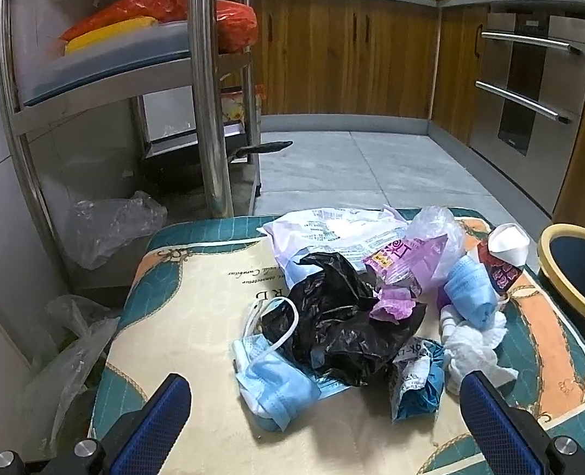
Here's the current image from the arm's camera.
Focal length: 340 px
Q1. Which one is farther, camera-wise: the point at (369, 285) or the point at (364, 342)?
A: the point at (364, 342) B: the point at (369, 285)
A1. B

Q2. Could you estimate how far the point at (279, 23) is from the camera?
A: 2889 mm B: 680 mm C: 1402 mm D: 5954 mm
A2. C

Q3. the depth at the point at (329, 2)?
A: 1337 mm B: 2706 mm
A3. A

